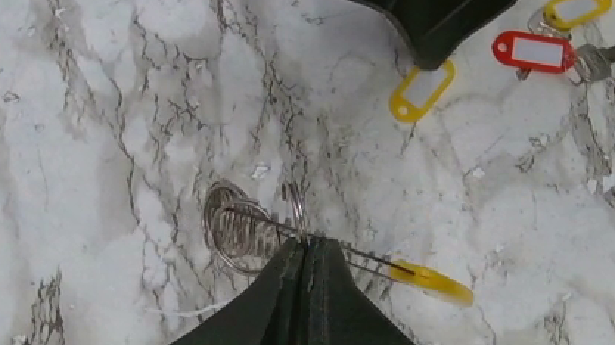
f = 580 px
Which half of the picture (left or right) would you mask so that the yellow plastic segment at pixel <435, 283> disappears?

Right

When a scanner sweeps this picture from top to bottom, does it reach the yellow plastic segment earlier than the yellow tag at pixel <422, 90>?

No

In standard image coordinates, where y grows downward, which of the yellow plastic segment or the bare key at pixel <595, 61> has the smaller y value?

The bare key

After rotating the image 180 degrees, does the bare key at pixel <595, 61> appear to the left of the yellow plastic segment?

Yes

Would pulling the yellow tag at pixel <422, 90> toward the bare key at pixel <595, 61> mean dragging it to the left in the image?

No

